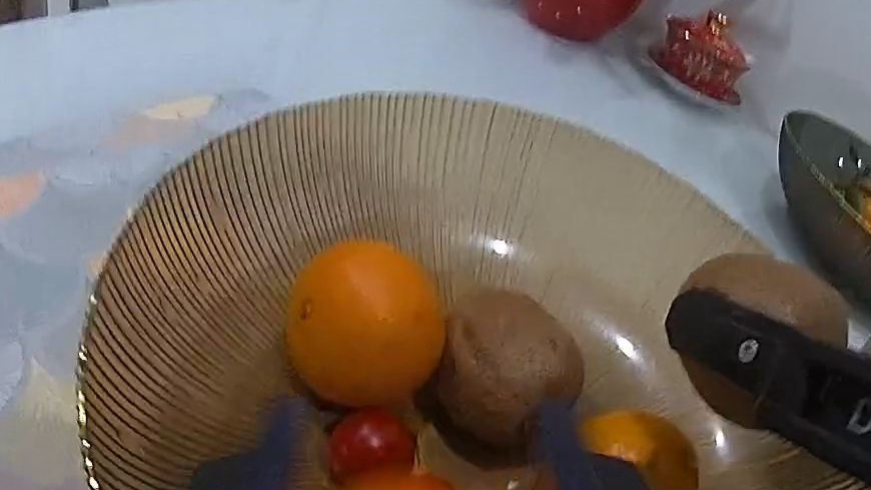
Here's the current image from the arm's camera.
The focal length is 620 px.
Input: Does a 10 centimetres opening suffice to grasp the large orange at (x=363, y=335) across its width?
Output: yes
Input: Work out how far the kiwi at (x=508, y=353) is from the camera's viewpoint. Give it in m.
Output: 0.208 metres
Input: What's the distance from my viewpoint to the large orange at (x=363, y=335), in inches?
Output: 7.7 inches
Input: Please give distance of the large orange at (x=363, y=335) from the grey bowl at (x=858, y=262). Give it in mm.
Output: 378 millimetres
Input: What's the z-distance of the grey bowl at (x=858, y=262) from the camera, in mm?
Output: 367 millimetres
